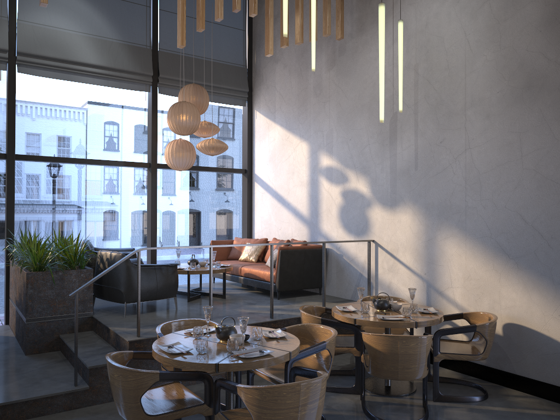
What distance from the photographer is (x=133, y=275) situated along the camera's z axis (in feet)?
18.4

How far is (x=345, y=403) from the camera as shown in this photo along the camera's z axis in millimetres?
4410

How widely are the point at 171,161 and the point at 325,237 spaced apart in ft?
8.28

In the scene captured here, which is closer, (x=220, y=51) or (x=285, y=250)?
(x=285, y=250)

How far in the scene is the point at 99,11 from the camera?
7.53m

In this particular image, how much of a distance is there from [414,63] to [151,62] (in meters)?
4.33

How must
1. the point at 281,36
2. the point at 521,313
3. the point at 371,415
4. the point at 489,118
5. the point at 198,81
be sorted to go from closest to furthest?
1. the point at 371,415
2. the point at 521,313
3. the point at 489,118
4. the point at 281,36
5. the point at 198,81

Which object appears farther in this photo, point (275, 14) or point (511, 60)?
point (275, 14)

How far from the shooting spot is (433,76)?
5.63 m

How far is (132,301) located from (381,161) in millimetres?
3529

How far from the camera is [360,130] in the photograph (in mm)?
6628

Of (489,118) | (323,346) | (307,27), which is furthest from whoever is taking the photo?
(307,27)

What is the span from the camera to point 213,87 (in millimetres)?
8584

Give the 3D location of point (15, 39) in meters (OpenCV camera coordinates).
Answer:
(-3.74, -2.41, 6.85)

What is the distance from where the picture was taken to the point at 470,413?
419cm

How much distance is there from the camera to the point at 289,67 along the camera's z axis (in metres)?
8.04

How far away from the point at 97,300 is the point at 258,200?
10.9 feet

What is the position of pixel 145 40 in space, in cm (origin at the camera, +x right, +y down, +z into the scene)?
(-219, -278, 793)

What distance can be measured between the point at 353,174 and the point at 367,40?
182 cm

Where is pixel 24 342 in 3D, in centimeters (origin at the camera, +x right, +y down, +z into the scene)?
(-282, 146, 536)

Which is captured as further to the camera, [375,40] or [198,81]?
[198,81]

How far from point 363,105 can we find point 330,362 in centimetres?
382

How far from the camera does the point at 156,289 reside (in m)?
5.75
